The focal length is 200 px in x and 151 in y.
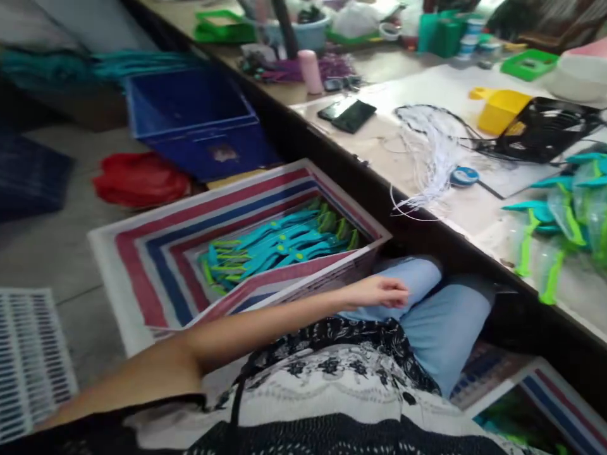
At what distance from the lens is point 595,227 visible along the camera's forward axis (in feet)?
0.66

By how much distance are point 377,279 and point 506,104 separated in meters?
0.68

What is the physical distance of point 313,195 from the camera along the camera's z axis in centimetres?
112.6

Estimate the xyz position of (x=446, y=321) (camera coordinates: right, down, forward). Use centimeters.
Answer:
(28.7, 26.1, 34.3)

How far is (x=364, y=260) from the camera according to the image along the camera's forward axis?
0.95m

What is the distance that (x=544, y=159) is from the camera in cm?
32.7

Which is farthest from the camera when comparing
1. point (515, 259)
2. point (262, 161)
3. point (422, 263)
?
point (262, 161)

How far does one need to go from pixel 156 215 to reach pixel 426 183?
36.75 inches

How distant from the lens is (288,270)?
2.657 ft

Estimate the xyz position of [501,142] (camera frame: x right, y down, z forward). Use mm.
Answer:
(493, -292, 378)

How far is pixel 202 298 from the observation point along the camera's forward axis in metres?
1.09

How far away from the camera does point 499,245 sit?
0.30 metres

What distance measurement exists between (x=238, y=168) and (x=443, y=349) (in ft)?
3.78

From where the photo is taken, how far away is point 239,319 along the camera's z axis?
30.9 cm

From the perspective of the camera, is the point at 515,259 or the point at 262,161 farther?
the point at 262,161

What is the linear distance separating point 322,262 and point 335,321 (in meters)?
0.35

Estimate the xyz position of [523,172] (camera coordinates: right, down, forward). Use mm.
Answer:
(532, -186, 350)

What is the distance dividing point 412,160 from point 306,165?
540 mm

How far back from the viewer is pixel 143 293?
859 mm

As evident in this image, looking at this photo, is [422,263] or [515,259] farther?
[422,263]

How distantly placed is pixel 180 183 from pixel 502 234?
3.983 ft

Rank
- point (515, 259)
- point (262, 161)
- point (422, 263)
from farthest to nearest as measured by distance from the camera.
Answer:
point (262, 161)
point (422, 263)
point (515, 259)

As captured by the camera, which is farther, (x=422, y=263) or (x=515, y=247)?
(x=422, y=263)
